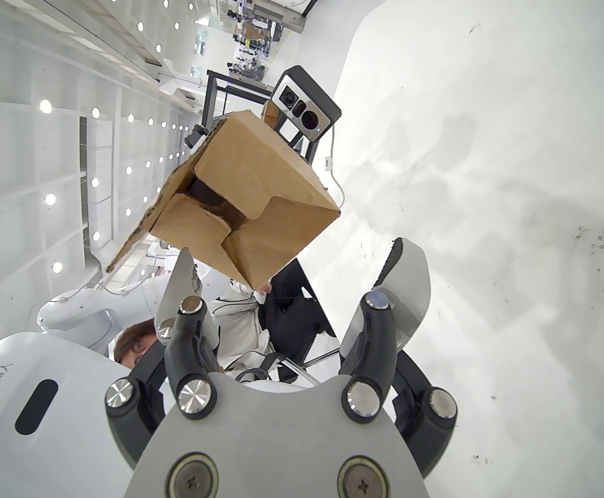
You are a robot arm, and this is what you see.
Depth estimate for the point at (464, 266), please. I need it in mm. 212 mm.
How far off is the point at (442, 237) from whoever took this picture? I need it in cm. 23.9 cm.
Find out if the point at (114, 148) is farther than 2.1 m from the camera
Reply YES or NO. YES.
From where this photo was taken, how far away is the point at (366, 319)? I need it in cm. 7.7 cm.
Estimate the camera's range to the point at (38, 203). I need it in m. 3.097 m.
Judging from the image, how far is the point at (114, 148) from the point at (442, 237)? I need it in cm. 560.8 cm.
